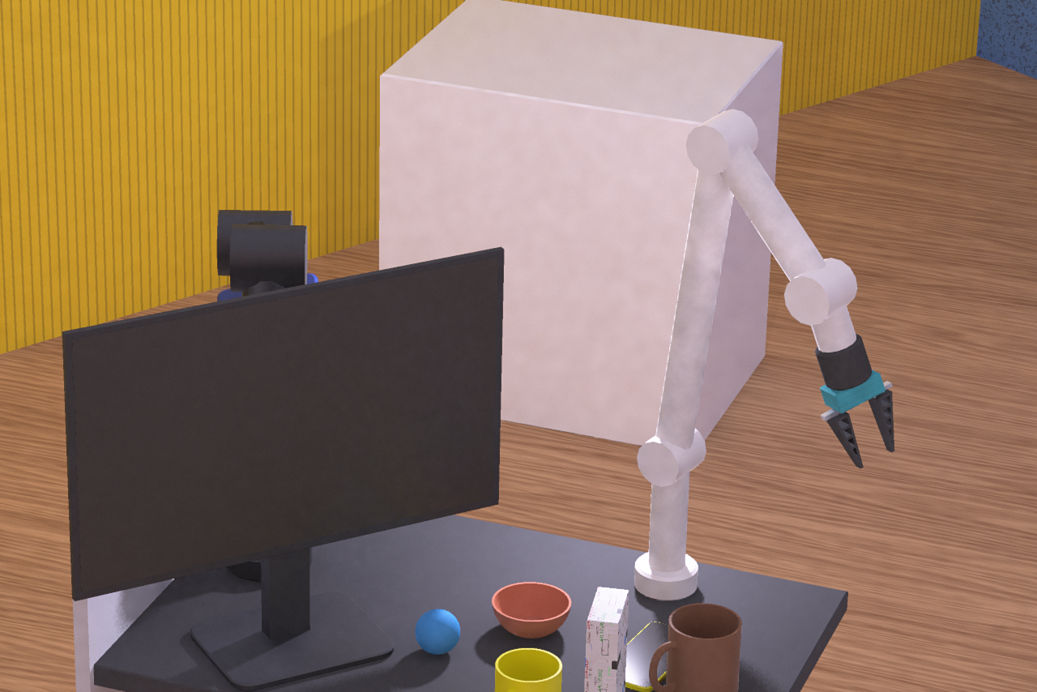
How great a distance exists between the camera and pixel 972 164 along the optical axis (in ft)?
25.79

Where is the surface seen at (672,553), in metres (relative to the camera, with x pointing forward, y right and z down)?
(4.468, 0.196, 0.265)

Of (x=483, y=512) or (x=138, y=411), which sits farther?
(x=483, y=512)

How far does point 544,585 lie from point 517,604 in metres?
0.04

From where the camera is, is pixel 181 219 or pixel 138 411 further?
pixel 181 219

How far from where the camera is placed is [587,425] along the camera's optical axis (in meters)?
6.59

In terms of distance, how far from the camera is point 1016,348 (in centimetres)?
699.1

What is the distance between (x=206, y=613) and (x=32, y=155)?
2.48 meters

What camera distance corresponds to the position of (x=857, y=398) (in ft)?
13.77

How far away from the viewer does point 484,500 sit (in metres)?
4.41

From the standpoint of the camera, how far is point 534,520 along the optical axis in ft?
20.65

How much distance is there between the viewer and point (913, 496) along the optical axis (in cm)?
641.1

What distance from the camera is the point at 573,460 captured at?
6509 mm

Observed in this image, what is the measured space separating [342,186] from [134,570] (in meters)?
3.15

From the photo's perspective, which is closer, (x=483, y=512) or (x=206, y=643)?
(x=206, y=643)

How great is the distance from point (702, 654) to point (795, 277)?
1.535ft

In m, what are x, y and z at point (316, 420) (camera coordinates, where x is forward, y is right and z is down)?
(4.243, -0.245, 0.090)

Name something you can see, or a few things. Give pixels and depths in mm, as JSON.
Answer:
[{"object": "mug", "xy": [700, 651], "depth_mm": 4200}, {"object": "ball", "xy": [437, 631], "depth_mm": 4316}]
